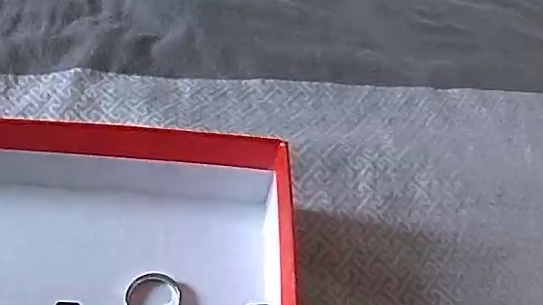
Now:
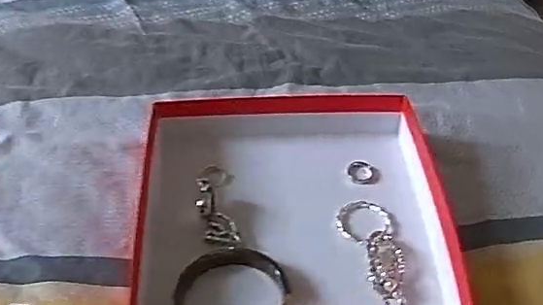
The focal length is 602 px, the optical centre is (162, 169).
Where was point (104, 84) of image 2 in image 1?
out of view
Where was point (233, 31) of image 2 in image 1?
out of view
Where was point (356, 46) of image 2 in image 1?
out of view
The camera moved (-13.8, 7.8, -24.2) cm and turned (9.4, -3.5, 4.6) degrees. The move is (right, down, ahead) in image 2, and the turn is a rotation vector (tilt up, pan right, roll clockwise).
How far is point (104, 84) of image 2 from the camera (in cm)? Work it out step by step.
In image 1: out of view, so can't triangulate
Depth by eye ≈ 55.9 cm
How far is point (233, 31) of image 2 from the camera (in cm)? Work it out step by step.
In image 1: out of view, so can't triangulate
Depth by eye ≈ 62.3 cm
